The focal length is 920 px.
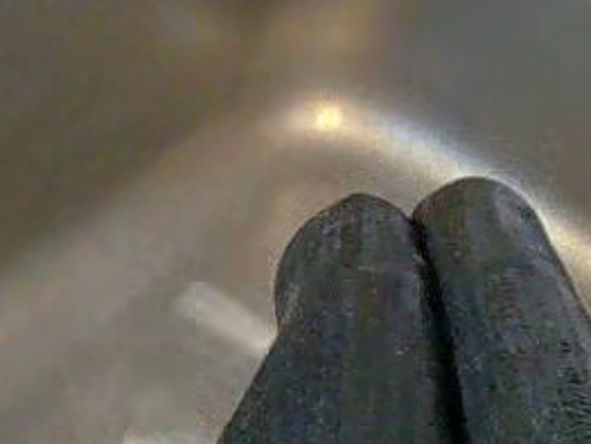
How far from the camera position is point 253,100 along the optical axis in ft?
1.220

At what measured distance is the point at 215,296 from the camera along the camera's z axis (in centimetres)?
34.7

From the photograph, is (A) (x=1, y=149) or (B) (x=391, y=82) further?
(B) (x=391, y=82)

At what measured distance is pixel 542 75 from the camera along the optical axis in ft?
1.181

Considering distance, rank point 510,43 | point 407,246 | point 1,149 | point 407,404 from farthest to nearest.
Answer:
point 510,43 > point 1,149 > point 407,246 > point 407,404

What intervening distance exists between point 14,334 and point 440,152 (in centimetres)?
19.5

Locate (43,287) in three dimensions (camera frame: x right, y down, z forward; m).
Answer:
(-0.082, 0.021, 0.305)

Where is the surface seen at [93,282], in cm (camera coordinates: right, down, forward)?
(-6.9, 2.1, 32.0)

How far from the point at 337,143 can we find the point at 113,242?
0.117 metres

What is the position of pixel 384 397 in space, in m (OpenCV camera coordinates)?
(0.006, 0.012, 0.064)

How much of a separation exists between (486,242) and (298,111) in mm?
313

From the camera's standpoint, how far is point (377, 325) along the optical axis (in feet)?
0.230

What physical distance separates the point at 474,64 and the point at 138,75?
0.146m

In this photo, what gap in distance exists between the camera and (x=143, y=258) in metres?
0.336

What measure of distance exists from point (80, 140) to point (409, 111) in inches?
6.21

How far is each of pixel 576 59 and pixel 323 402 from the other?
1.032ft

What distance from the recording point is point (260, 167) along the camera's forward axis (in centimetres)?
38.2

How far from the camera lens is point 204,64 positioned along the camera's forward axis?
1.104 feet

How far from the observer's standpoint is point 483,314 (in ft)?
0.233

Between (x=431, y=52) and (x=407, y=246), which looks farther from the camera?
(x=431, y=52)

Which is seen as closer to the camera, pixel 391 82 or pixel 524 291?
pixel 524 291

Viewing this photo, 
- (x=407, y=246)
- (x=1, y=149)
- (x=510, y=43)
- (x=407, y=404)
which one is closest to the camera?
(x=407, y=404)

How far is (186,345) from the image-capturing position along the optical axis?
1.082ft
